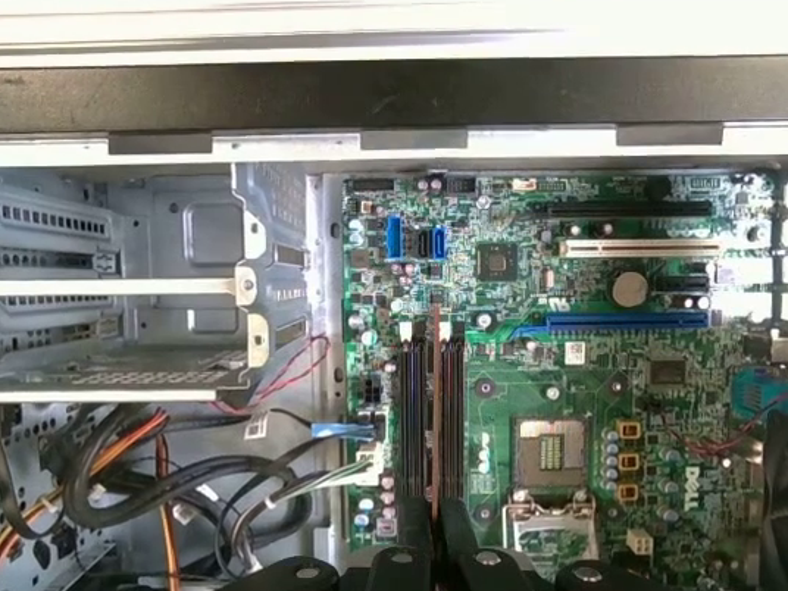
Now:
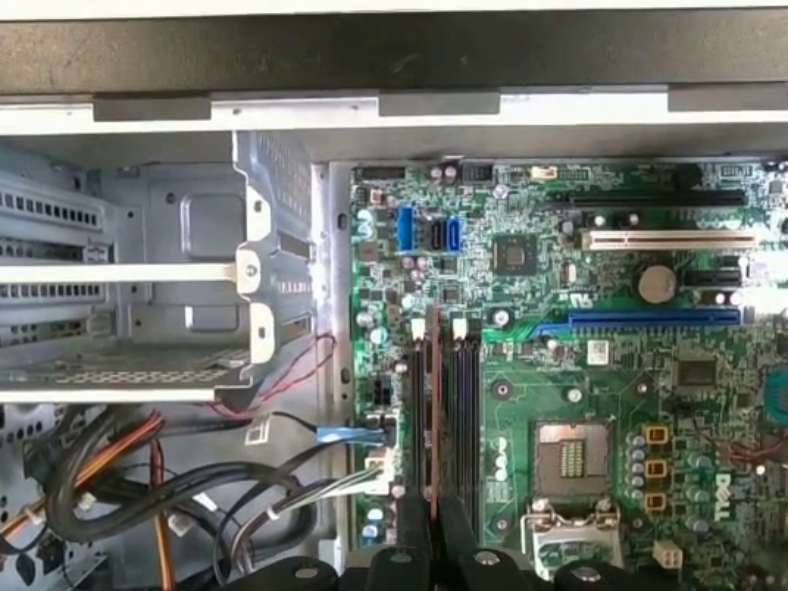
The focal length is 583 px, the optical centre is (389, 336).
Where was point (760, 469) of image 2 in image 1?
[726, 462]
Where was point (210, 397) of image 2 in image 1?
[212, 397]
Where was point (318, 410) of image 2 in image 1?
[313, 407]
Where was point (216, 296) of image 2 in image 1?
[217, 301]
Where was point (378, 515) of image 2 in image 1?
[369, 505]
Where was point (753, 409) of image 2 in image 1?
[720, 406]
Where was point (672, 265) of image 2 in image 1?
[644, 271]
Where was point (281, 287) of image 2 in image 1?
[277, 295]
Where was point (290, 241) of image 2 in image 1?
[285, 252]
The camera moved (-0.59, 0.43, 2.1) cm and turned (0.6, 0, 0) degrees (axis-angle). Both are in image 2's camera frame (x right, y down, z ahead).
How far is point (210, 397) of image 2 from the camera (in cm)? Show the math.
In image 1: (212, 397)
Lens distortion: small
Without the rotation = (212, 397) rotated by (-0.6, 0, 0) degrees = (212, 403)
Shift in y = 403 − 397 = 6 px, too small to triangulate
Estimated depth ≈ 18.1 cm
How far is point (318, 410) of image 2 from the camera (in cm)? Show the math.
In image 1: (313, 407)
Lens distortion: small
Without the rotation = (313, 407) rotated by (-0.6, 0, 0) degrees = (313, 413)
Shift in x = 313 − 318 = -5 px, too small to triangulate
Estimated depth ≈ 32.7 cm
